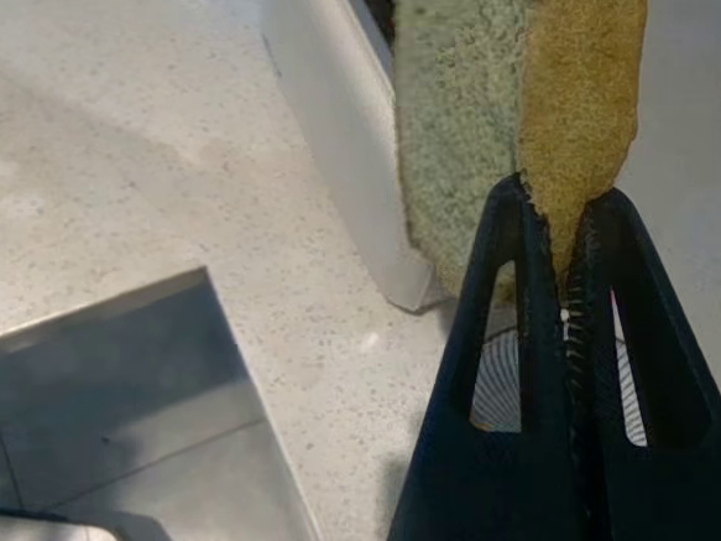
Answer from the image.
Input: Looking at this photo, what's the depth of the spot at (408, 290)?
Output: About 0.485m
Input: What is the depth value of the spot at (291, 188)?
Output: About 0.568m
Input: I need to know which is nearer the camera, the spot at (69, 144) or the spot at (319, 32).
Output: The spot at (319, 32)
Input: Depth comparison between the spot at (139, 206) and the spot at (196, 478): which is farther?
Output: The spot at (196, 478)
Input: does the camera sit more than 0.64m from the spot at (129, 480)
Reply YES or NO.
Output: YES
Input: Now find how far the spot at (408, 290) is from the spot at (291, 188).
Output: About 0.133m
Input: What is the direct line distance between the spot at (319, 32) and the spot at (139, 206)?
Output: About 0.192m
